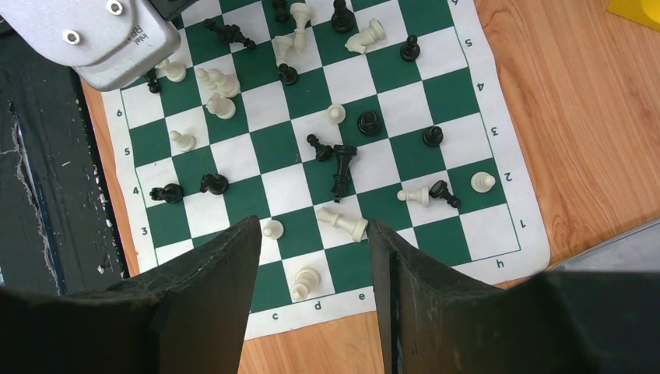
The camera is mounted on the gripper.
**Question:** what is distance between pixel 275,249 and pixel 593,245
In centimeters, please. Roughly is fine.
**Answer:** ~25 cm.

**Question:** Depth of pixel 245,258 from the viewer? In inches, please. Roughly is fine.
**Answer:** ~5 in.

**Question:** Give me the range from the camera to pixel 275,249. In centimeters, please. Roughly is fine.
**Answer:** ~28 cm.

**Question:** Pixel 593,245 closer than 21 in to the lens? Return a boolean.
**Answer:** True

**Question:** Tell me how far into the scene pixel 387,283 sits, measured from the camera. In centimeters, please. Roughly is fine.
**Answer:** ~10 cm.

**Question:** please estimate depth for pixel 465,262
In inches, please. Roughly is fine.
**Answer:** ~10 in.

